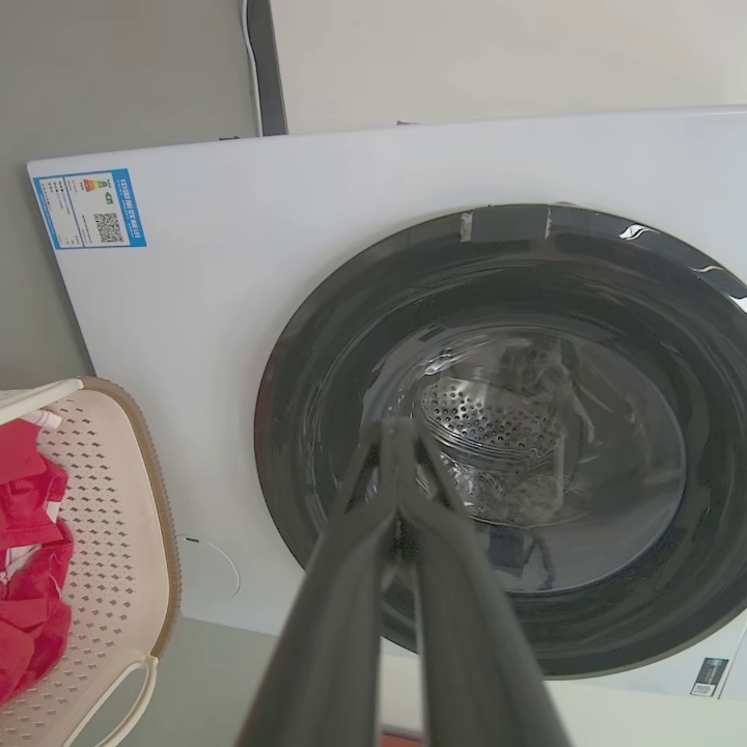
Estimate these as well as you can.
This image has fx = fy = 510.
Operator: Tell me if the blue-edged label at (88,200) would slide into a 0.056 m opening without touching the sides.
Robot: no
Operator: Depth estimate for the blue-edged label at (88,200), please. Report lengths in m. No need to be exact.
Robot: 0.49 m
